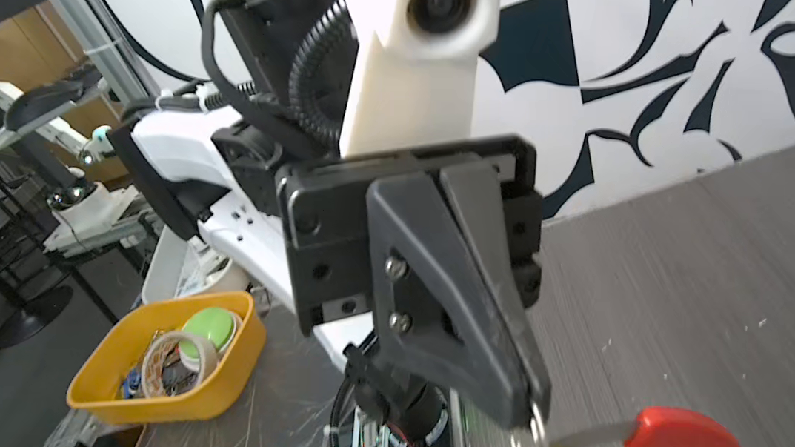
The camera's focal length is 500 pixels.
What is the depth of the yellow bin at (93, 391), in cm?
70.7
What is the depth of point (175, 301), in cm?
73.1
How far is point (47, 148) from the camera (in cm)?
108.4
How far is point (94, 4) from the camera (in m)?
0.58
